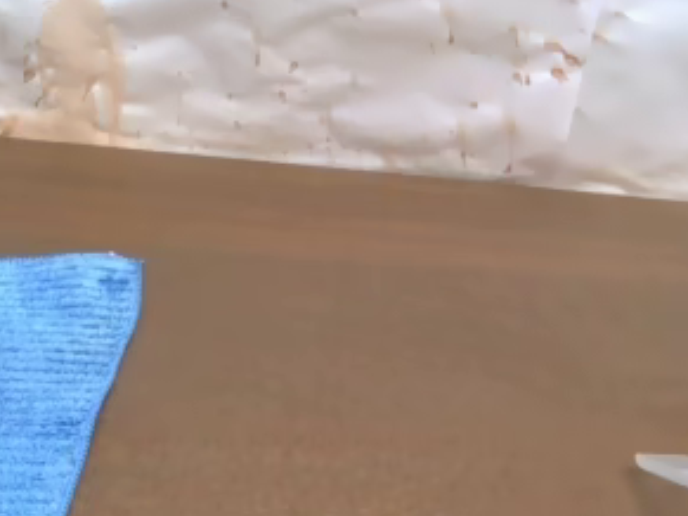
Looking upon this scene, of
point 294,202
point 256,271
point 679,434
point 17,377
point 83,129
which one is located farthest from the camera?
point 83,129

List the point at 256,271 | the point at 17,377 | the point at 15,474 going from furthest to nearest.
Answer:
1. the point at 256,271
2. the point at 17,377
3. the point at 15,474

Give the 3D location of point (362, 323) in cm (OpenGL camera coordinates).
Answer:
(1.1, -3.7, -44.0)

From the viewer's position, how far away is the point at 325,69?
0.592 meters

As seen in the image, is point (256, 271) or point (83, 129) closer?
point (256, 271)

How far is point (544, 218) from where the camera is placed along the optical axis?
0.593m

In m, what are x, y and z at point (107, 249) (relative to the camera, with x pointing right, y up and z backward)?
(-0.144, 0.005, -0.468)

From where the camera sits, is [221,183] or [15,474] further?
[221,183]

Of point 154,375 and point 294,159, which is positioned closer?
point 154,375

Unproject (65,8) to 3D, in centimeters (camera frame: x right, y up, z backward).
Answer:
(-20.2, 18.1, -55.4)

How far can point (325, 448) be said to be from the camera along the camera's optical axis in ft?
1.146

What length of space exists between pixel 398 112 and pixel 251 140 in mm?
119

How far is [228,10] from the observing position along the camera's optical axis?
565mm

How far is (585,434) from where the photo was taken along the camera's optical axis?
381 millimetres

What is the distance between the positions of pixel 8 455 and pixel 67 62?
0.350m

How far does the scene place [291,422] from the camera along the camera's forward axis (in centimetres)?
36.0

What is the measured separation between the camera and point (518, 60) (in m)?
0.601

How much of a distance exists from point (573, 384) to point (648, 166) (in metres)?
0.313

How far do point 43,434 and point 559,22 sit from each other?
1.547ft

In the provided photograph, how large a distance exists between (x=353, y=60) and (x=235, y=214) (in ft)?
0.518

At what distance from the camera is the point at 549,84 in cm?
61.3

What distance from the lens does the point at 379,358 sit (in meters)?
0.412

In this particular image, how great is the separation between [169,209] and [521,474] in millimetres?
295
